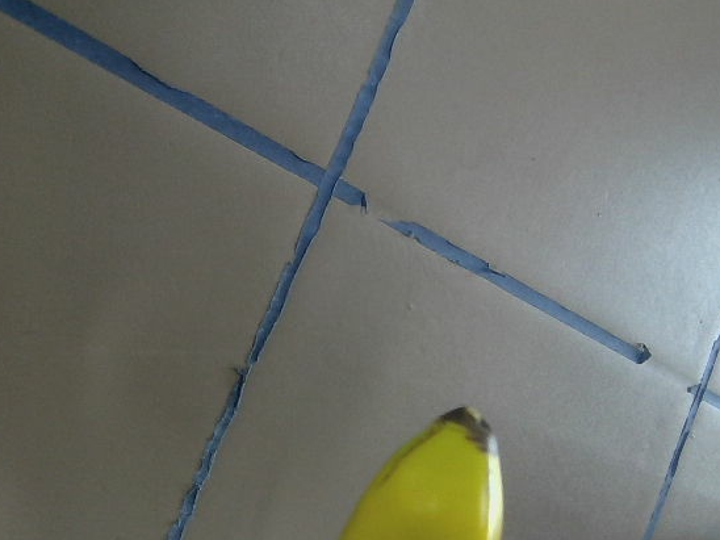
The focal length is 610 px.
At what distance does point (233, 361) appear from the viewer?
0.312m

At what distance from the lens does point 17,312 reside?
0.851ft

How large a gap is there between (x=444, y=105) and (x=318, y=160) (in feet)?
0.291

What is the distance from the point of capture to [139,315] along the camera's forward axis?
286mm

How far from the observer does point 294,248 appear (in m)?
0.322

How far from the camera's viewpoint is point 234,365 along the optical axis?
312 mm

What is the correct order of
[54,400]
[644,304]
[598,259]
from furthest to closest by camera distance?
[644,304]
[598,259]
[54,400]

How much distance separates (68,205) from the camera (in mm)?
265

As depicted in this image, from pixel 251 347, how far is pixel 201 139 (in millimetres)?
107

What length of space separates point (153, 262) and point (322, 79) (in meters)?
0.128

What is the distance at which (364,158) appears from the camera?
13.25 inches

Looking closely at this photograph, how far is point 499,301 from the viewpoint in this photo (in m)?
0.400

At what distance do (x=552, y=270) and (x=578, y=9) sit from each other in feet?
0.562

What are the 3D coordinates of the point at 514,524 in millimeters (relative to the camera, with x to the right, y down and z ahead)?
(108, 178, 430)

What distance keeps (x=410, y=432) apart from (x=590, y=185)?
211mm

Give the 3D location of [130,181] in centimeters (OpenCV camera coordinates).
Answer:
(-10.5, -4.0, 27.7)

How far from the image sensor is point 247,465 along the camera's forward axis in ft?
1.059

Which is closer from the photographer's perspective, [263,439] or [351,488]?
[263,439]

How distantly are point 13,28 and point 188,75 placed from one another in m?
0.073

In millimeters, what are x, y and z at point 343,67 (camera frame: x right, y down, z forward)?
(-9, -107, 324)

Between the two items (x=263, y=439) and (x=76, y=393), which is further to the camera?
(x=263, y=439)

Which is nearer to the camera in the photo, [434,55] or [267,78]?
[267,78]

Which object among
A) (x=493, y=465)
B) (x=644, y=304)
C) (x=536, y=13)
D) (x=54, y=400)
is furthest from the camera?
(x=644, y=304)
